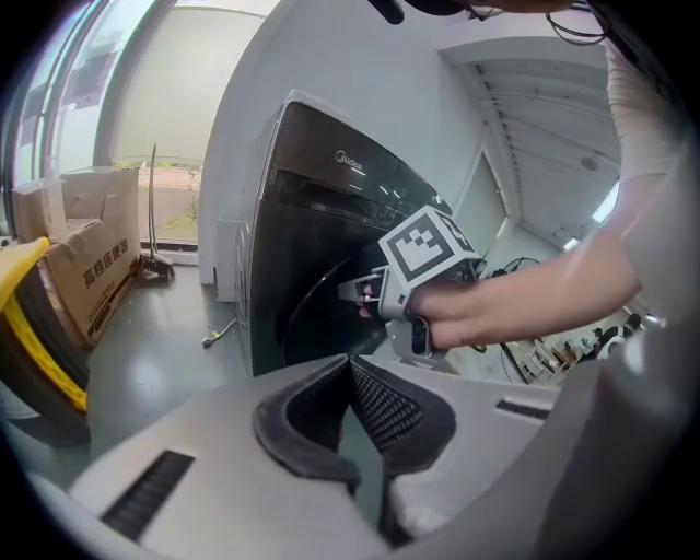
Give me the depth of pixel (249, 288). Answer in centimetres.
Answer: About 25 cm.
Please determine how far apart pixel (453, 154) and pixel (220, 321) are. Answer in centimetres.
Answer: About 239 cm.
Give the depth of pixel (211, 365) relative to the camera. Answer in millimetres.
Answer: About 549 mm.
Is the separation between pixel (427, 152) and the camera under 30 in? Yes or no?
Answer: No.
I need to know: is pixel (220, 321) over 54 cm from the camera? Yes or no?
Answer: Yes.
